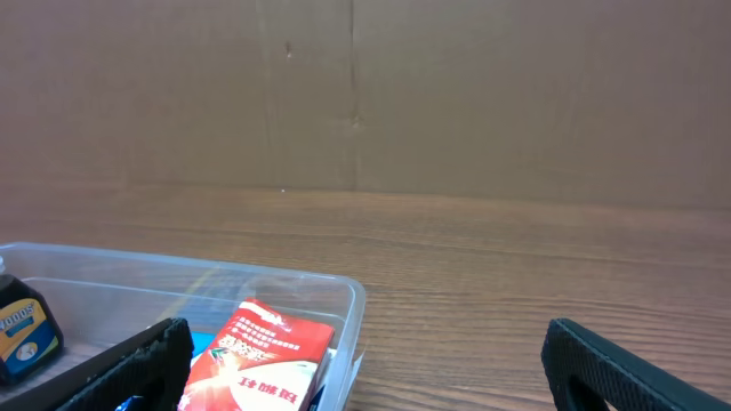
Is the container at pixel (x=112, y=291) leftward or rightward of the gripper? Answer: left
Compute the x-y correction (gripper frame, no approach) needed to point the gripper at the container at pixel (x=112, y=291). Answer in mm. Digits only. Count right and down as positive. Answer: [-214, 127]
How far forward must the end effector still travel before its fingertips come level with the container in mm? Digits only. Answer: 180
